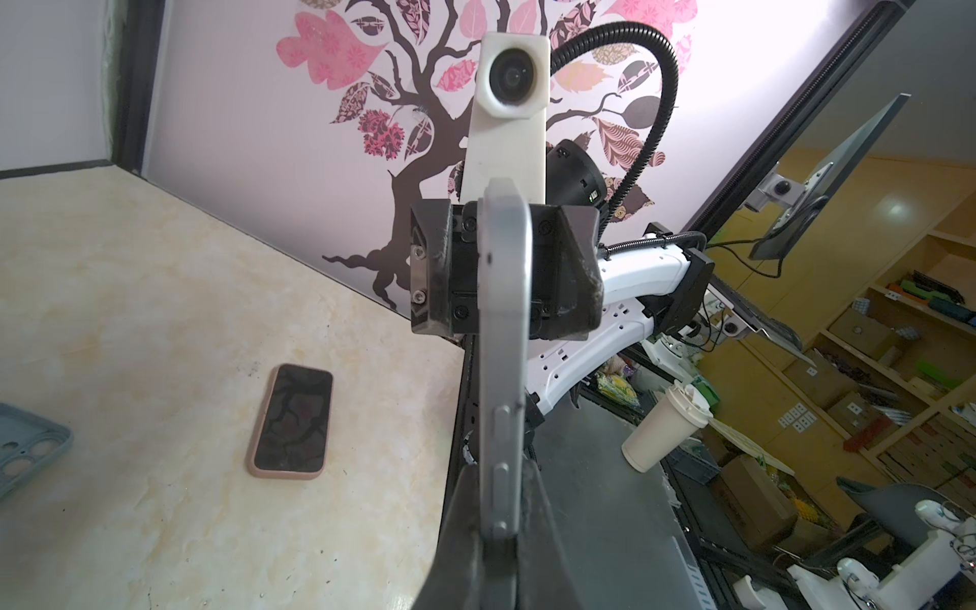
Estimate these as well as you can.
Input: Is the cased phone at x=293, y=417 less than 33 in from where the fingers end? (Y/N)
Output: Y
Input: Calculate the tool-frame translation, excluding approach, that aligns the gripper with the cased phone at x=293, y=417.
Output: left by 9.5 in, down by 9.0 in
